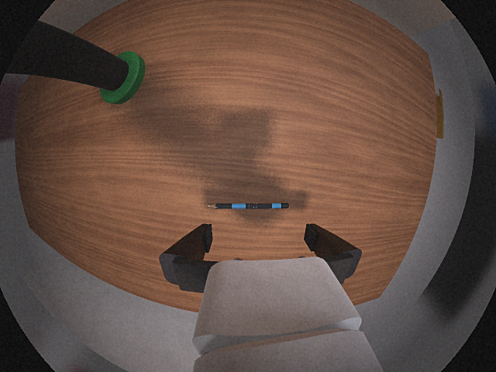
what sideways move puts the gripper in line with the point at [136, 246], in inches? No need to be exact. 9 left
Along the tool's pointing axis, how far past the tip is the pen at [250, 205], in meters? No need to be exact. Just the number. 0.08
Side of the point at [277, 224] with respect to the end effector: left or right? right
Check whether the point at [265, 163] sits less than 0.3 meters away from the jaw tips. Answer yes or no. Yes.
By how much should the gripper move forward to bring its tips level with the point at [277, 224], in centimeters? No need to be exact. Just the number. 9
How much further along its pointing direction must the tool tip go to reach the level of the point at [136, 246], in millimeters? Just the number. 97
